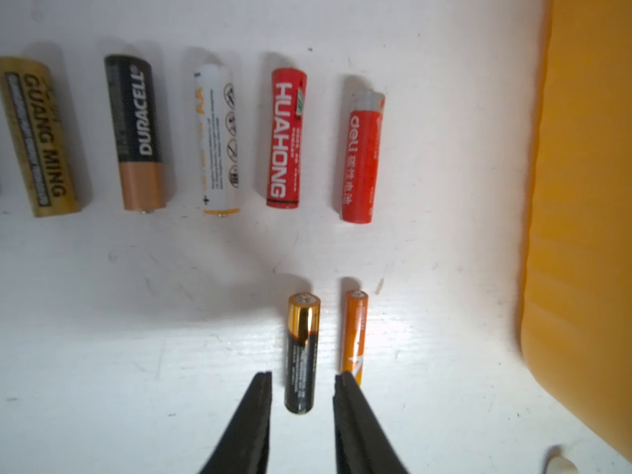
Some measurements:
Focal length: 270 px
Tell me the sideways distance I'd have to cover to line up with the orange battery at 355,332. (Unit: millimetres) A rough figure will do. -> right by 22
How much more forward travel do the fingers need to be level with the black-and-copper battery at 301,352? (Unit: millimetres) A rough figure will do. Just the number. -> 17
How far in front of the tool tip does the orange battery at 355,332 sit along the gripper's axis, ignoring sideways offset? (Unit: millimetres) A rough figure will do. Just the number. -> 25
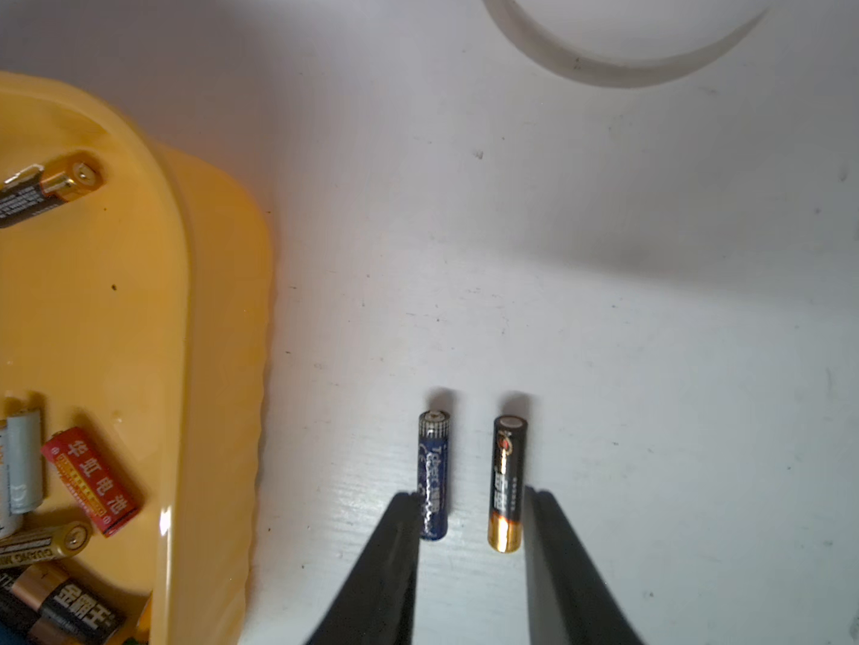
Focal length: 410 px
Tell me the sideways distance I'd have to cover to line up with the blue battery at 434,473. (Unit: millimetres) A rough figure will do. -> left by 14
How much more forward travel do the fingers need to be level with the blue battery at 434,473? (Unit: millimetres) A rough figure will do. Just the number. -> 52
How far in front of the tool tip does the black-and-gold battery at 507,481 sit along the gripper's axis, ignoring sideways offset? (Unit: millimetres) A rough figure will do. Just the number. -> 49
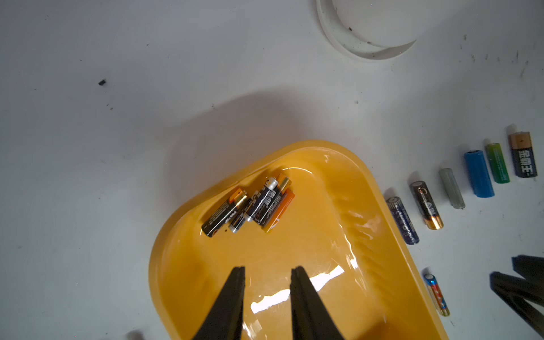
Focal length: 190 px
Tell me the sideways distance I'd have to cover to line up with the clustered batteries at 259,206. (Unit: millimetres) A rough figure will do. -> left by 9
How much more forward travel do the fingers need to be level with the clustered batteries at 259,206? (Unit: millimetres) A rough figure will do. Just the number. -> 75
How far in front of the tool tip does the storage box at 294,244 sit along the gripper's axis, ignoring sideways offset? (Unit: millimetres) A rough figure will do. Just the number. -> 76
